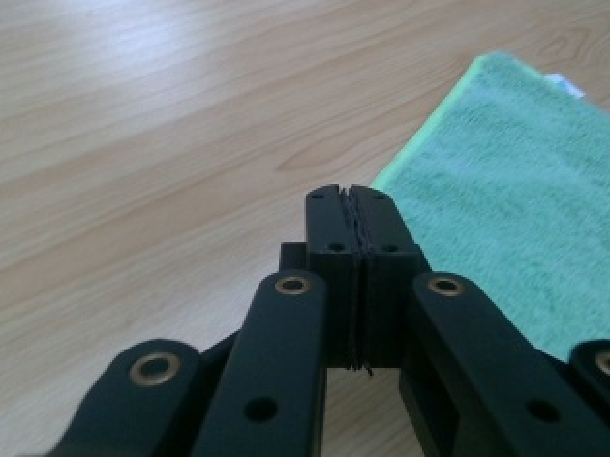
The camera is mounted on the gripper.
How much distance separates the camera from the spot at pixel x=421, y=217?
182 millimeters
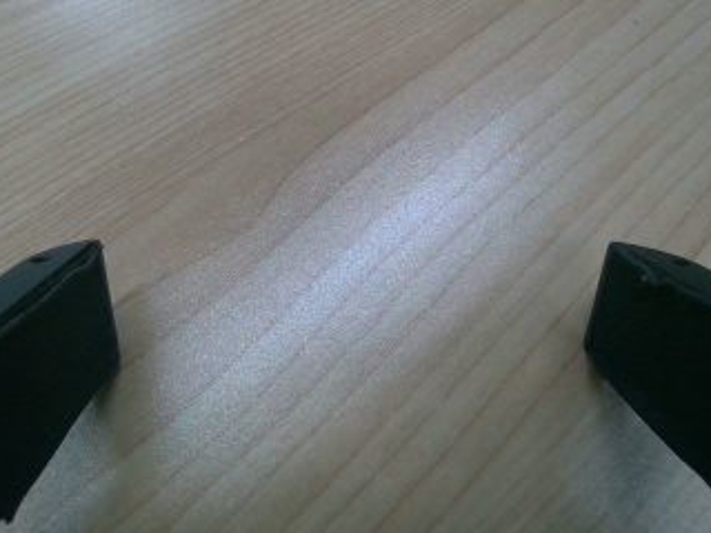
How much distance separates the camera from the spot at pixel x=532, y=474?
91 millimeters
